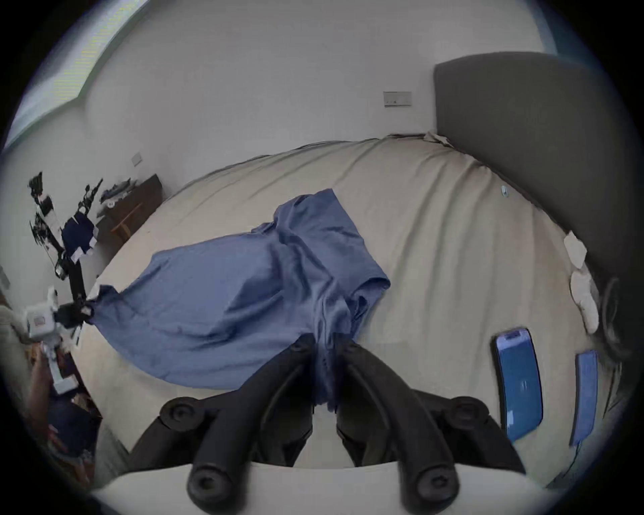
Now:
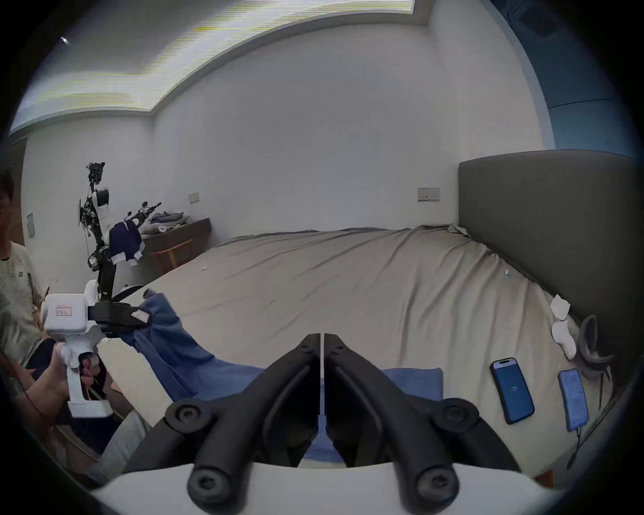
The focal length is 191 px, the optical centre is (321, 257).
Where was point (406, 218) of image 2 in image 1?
[371, 127]
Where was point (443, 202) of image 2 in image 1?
[416, 108]
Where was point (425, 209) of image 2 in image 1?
[394, 115]
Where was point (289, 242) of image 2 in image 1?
[234, 175]
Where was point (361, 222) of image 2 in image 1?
[317, 137]
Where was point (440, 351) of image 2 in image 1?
[406, 317]
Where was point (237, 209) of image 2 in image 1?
[180, 155]
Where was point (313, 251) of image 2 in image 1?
[255, 179]
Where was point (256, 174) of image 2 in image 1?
[191, 111]
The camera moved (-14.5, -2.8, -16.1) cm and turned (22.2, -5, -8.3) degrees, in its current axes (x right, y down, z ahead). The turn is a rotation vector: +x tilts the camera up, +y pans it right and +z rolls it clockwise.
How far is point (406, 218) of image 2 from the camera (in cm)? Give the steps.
In image 1: (371, 127)
Lens distortion: too large to triangulate
Depth by eye ≈ 132.1 cm
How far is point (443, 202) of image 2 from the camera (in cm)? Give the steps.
In image 1: (416, 108)
Lens distortion: too large to triangulate
Depth by eye ≈ 120.0 cm
